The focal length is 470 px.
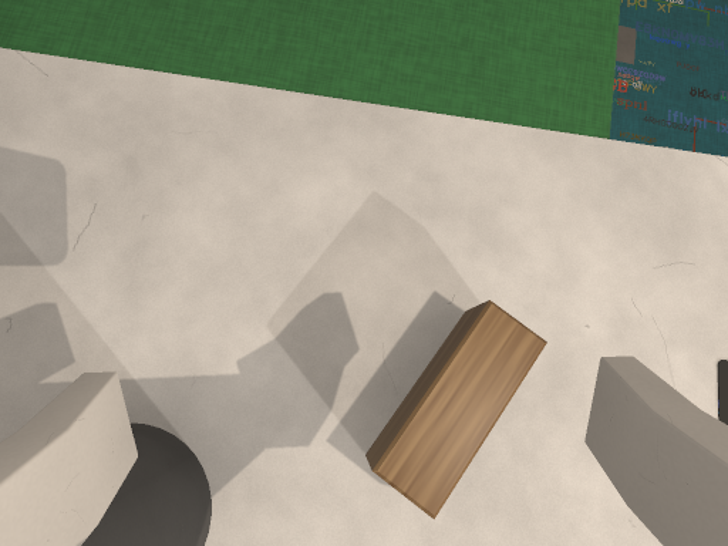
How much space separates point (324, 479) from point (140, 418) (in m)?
0.086

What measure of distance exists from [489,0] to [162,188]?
0.688 feet

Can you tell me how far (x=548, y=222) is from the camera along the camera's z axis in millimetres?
240

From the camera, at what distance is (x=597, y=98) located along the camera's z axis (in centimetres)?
25.9

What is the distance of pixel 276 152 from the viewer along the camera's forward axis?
0.238m

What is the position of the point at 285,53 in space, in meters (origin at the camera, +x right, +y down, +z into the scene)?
(-0.043, -0.118, 0.251)

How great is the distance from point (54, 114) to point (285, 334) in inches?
6.34

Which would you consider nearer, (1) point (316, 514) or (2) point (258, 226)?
(1) point (316, 514)

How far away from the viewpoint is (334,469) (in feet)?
0.682

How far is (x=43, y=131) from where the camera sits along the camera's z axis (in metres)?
0.231

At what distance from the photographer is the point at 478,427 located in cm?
17.9

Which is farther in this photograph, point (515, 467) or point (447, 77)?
point (447, 77)

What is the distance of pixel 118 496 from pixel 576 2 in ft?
1.069

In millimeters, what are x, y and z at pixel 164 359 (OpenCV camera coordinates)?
(-91, 39, 213)

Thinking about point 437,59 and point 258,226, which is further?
point 437,59

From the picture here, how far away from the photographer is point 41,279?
216 millimetres

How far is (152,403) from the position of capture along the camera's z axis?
0.208 m
